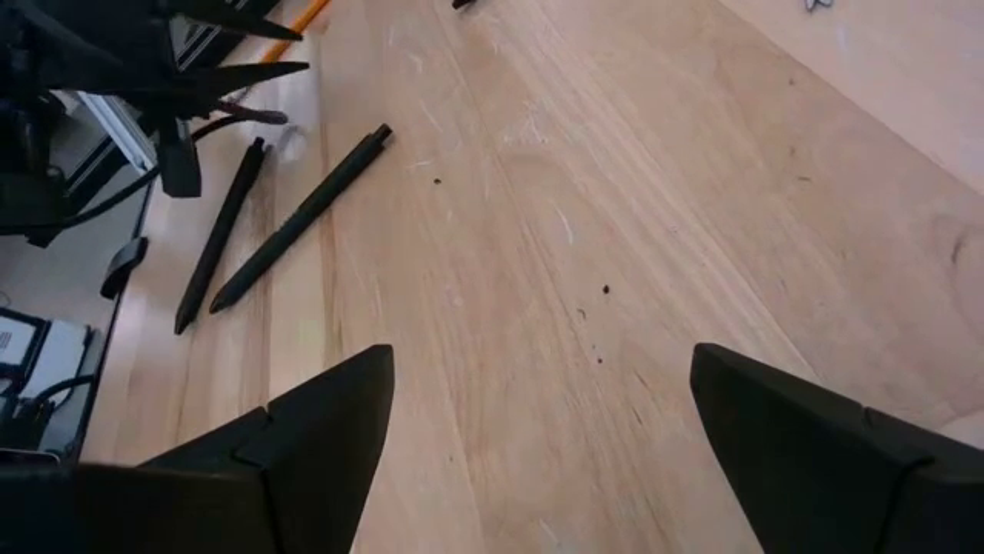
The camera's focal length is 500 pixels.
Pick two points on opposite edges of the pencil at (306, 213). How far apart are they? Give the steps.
Real span: about 14.3 cm
Edges: (211, 313), (389, 127)
Span in pixels = sqrt((389 - 211)^2 + (313 - 127)^2) = 257 px
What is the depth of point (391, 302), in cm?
20.1
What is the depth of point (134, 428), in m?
0.282
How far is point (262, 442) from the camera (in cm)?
6.3
